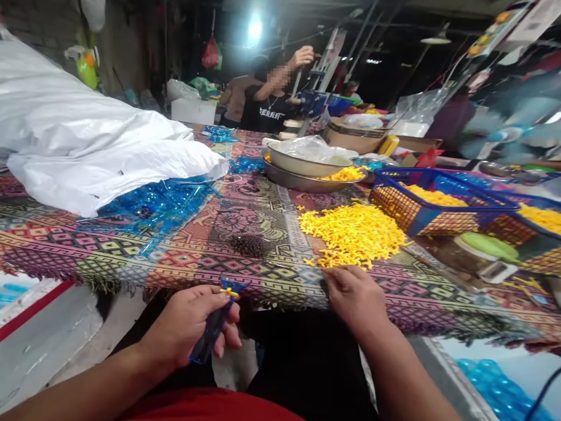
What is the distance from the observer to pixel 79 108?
0.393 metres

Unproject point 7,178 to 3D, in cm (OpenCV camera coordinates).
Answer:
(-68.5, -11.1, 40.6)

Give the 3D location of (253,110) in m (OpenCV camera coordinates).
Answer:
(-0.176, -0.863, 1.448)

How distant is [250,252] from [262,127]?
56.18 inches

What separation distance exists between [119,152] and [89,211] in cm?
17.5

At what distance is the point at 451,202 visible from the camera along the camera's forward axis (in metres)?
0.698

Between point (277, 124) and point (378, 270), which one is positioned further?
point (277, 124)

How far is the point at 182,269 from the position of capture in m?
0.346

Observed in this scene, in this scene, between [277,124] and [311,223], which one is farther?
[277,124]

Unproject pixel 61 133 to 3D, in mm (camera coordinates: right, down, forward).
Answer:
(-409, -197, 331)

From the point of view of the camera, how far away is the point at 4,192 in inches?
14.23

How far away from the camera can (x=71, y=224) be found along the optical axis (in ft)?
1.138

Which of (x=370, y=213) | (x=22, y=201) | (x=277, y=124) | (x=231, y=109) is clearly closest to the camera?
(x=22, y=201)

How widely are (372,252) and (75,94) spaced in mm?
866

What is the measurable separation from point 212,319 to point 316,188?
56.8cm

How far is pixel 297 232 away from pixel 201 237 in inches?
8.76

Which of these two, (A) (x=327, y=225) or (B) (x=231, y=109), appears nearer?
(A) (x=327, y=225)

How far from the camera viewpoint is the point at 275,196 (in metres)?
0.691

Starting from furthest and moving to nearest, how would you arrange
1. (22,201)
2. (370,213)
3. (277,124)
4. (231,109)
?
1. (231,109)
2. (277,124)
3. (370,213)
4. (22,201)

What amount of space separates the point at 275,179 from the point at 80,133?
0.557m

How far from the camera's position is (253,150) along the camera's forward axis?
3.536 ft

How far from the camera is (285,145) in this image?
68.5 centimetres

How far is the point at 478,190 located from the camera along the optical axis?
0.711 meters
